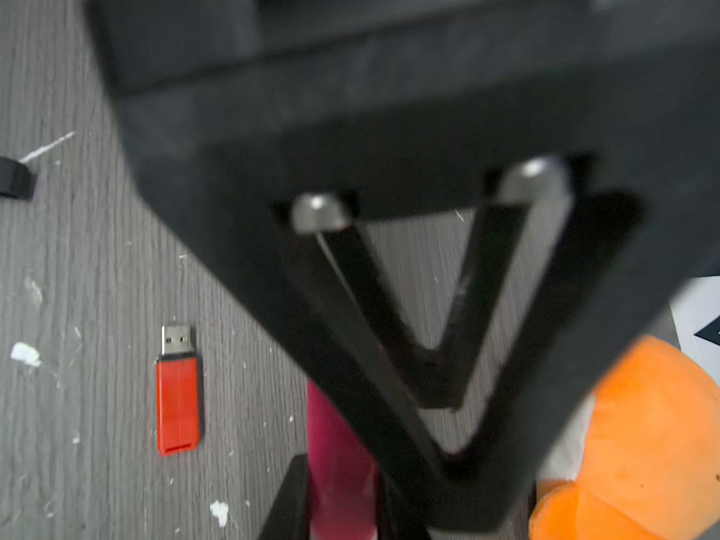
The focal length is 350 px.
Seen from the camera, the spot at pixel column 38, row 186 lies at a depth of 15.3 cm.
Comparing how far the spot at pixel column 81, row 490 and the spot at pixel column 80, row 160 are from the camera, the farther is the spot at pixel column 80, row 160.
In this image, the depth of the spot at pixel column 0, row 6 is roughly 16.1 cm.
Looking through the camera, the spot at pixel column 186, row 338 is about 16.5 cm away.
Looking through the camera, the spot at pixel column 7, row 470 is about 12.9 cm away.
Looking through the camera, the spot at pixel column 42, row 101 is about 16.1 cm away.
